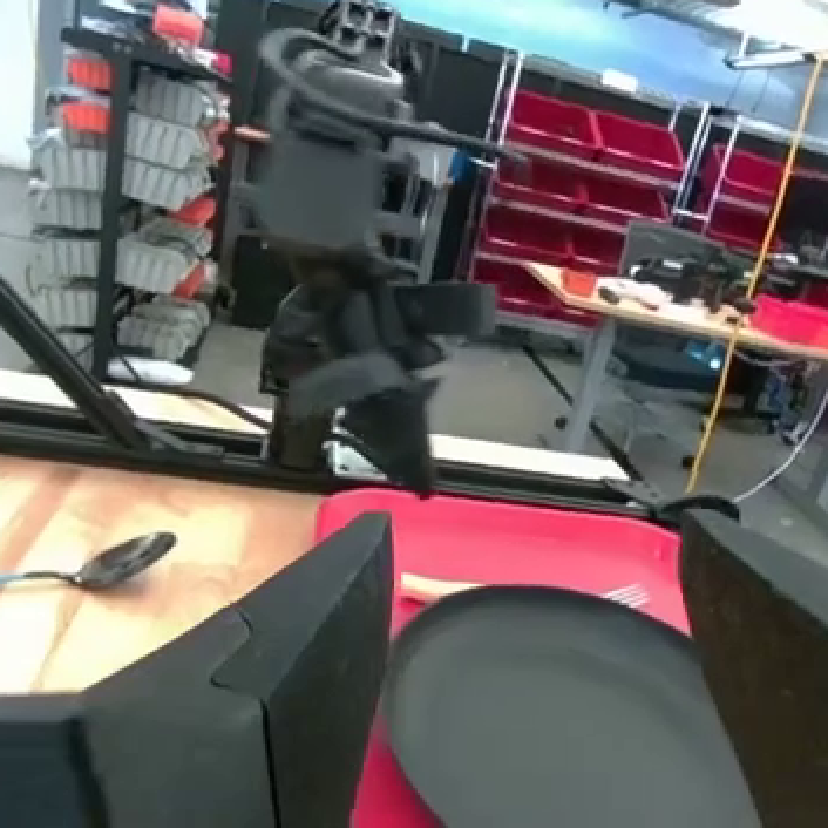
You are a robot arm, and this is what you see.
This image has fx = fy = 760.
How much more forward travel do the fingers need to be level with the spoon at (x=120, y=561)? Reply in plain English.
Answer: 31.9 cm from the fingertips.
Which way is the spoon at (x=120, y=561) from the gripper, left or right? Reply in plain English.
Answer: It's left for the spoon at (x=120, y=561).
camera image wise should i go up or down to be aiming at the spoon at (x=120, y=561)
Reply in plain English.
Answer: Move the hand down.
